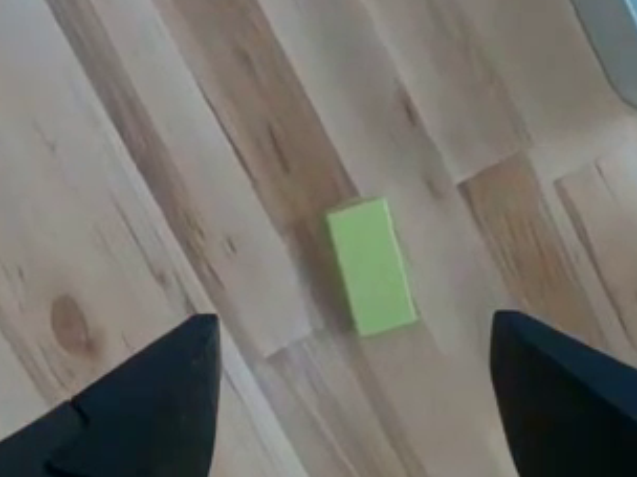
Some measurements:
From the lens, the spot at pixel x=9, y=398 is about 32.7 cm away.
From the lens, the spot at pixel x=480, y=17 is about 33.2 cm away.
From the lens, the spot at pixel x=17, y=247 is about 32.1 cm away.
